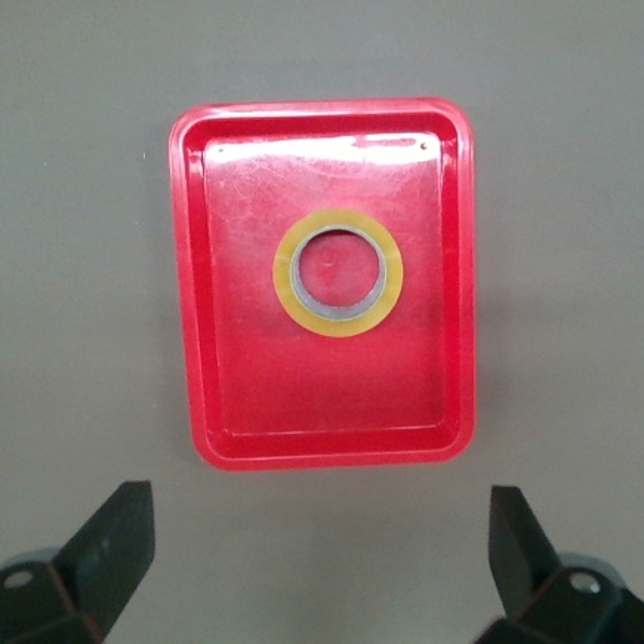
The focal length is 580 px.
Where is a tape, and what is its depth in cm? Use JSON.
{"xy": [339, 322], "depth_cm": 50.1}
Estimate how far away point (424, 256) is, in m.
0.545
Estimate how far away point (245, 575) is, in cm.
58.5
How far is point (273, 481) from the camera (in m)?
0.572
